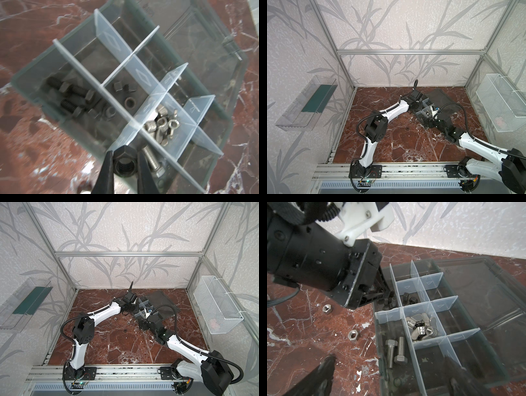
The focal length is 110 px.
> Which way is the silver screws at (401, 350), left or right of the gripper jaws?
Looks like right.
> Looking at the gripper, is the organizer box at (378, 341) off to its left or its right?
Left, I think.
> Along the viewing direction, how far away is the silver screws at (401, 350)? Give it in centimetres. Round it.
Roughly 23 cm.
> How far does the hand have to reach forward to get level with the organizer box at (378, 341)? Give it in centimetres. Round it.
Looks like 10 cm.
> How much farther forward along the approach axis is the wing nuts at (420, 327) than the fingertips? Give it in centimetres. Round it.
Approx. 12 cm.
